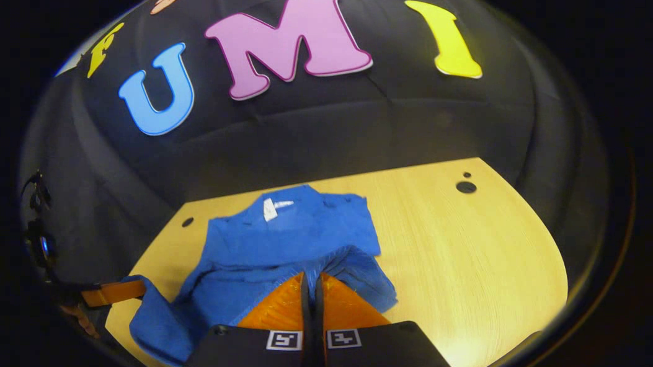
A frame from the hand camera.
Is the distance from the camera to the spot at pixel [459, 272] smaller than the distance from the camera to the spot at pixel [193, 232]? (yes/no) Yes
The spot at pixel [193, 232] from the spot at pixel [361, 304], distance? 0.609 metres
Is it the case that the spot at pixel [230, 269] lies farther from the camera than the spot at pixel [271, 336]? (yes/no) Yes
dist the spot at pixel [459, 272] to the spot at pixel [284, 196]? 0.470 metres
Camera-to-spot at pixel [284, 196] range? 0.545 metres
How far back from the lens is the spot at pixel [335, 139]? 0.511 metres
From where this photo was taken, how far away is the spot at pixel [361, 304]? 0.092 metres
